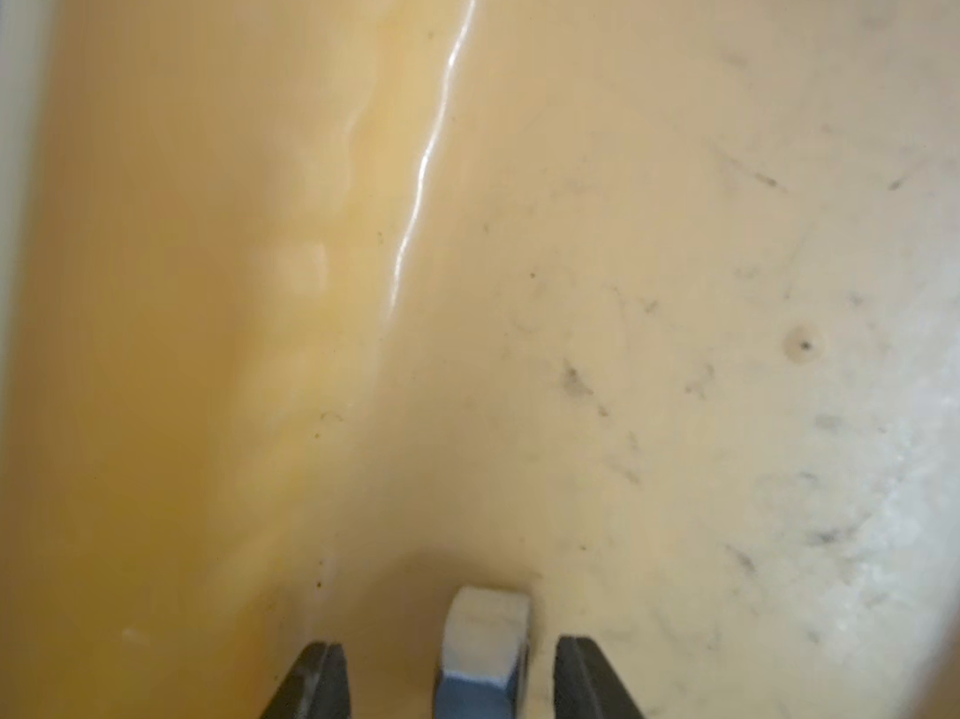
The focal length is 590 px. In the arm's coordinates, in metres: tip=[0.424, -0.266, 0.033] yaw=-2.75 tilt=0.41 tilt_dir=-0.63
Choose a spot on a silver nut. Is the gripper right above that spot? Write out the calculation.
Silver nut: pixel (480, 680)
Spot straight below the gripper: (431, 645)
Offset right in the image ≈ 0.009 m
Offset up in the image ≈ -0.002 m
Image right, in the arm's axes = (cos(yaw), sin(yaw)) = (cos(-2.75), sin(-2.75)) = (-0.924, -0.382)
Image up, in the arm's axes = (-sin(yaw), cos(yaw)) = (0.382, -0.924)
Move = offset right × image right + offset up × image up = 0.009 × (-0.924, -0.382) + (-0.002) × (0.382, -0.924) = (-0.009, -0.002) m
Goal = tip + move = (0.424, -0.266) + (-0.009, -0.002) = (0.415, -0.268) m
Distance to move = √((-0.009)² + (-0.002)²) = 0.009 m
Lined up (within 0.02 m)? 0.009 < 0.02, so yes
